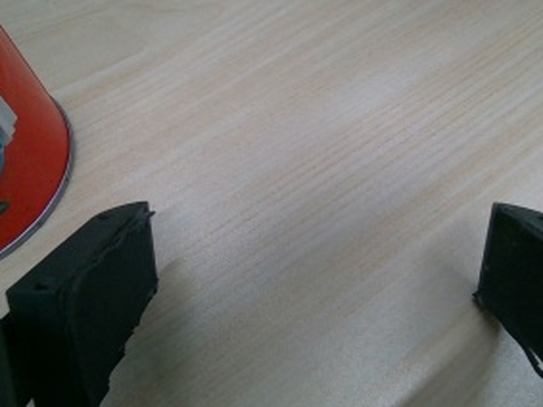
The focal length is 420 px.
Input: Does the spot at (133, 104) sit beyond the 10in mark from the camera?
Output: No
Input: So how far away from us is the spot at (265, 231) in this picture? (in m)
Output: 0.111m
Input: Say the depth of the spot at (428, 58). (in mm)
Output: 139mm
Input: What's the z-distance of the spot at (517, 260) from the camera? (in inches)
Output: 3.1in
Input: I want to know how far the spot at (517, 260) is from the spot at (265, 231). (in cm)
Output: 5.9cm
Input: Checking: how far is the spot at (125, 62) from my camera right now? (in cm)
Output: 14.1cm
